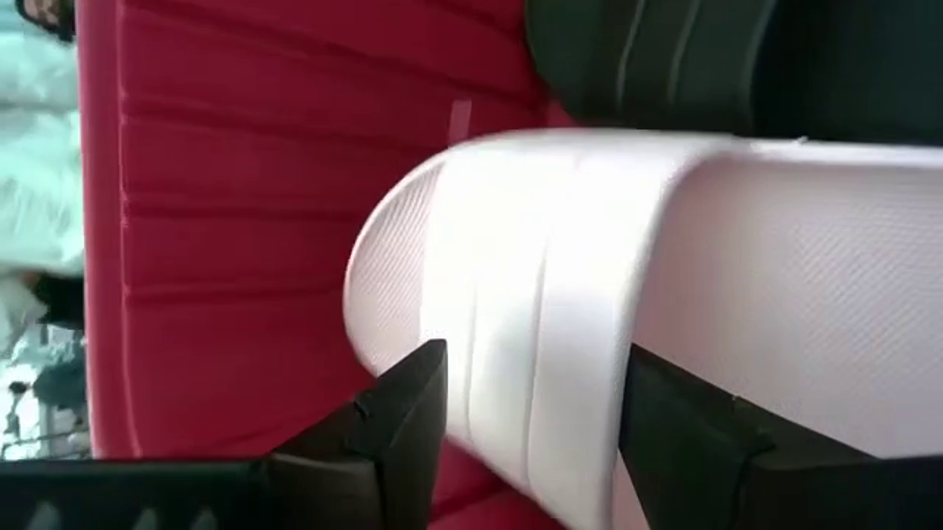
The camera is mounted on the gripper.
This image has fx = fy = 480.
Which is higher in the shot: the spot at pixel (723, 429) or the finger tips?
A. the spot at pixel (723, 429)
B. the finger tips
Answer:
B.
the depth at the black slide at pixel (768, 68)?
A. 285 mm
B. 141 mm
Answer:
B.
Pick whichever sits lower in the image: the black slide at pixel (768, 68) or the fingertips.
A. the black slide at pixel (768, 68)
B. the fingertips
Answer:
B.
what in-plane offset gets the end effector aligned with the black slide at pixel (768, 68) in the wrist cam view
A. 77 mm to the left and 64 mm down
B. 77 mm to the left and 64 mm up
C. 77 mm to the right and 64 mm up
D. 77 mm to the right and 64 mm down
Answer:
C.
